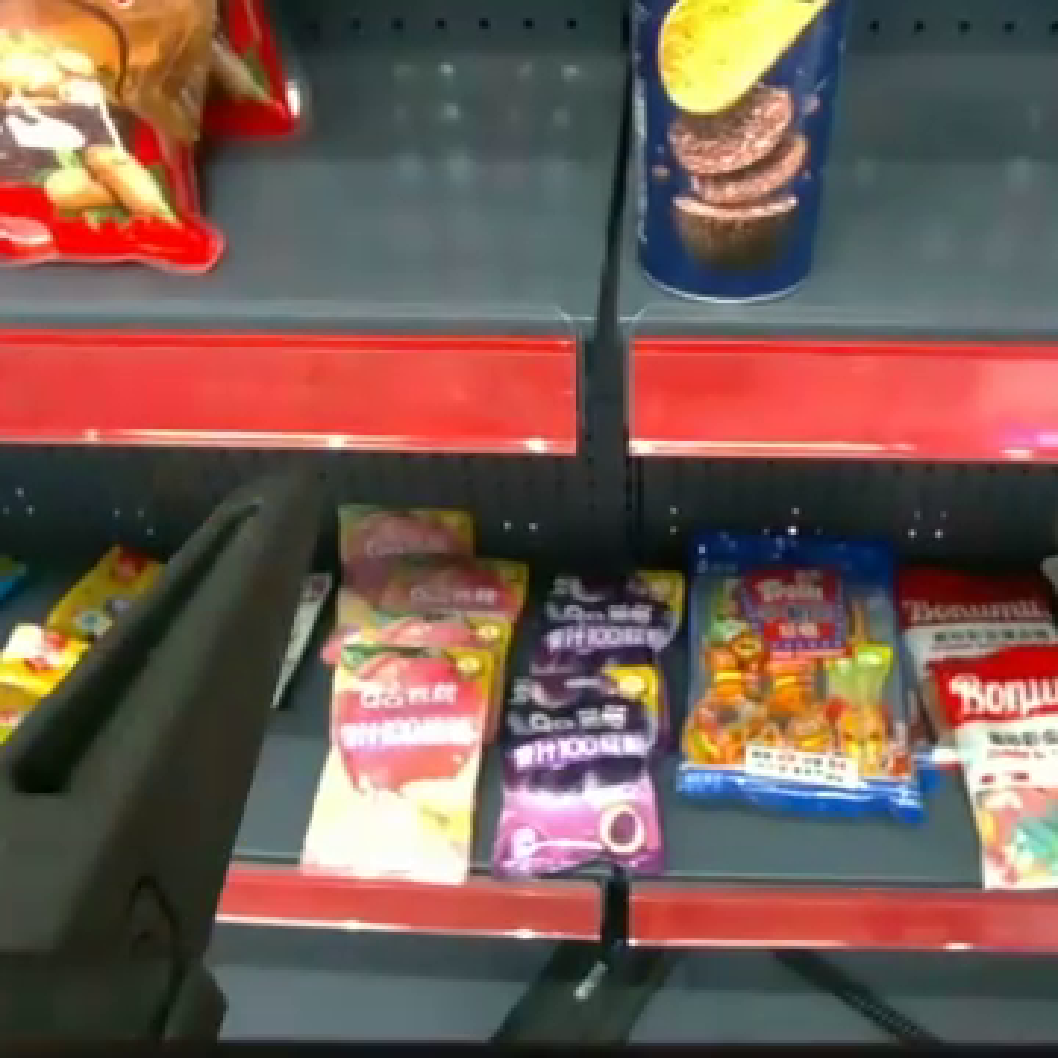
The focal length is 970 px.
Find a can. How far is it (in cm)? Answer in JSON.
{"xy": [736, 57], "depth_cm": 29.0}
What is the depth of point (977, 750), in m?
0.65
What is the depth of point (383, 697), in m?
0.67
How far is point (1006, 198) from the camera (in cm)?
40.1
